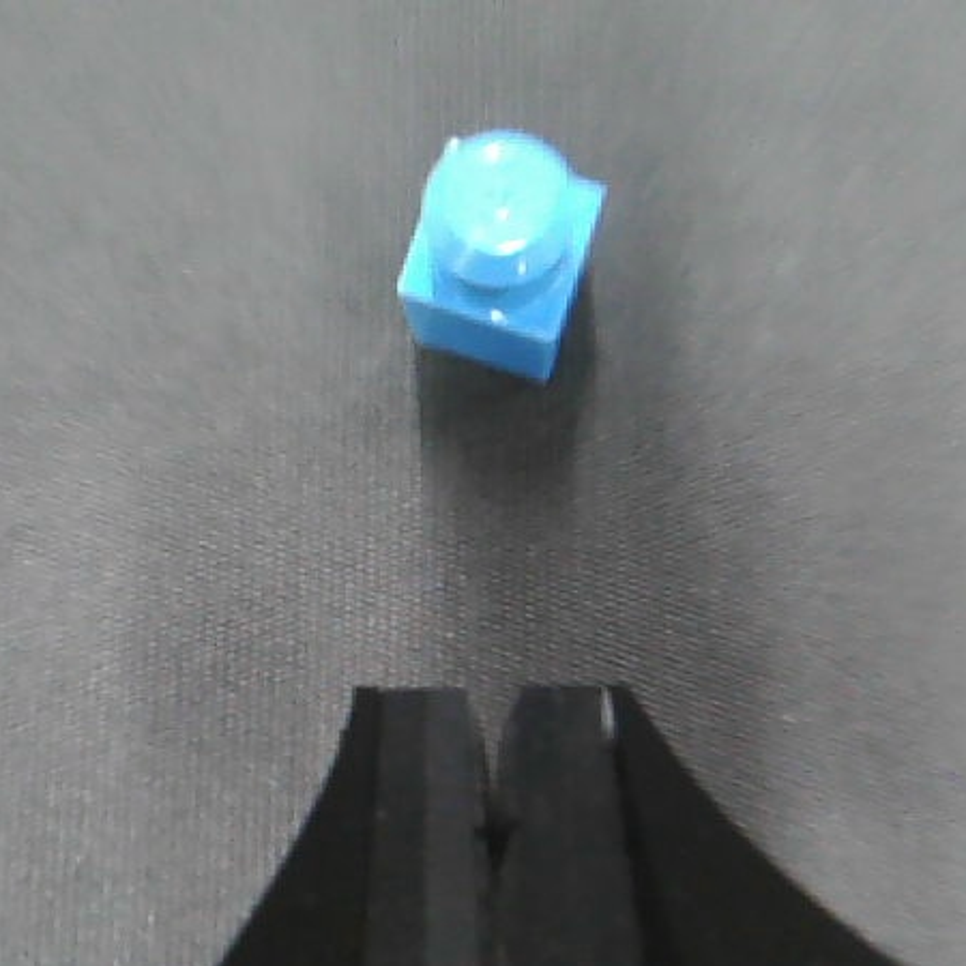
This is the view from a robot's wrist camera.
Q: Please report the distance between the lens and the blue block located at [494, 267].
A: 7.8 in
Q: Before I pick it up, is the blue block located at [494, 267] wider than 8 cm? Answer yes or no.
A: No
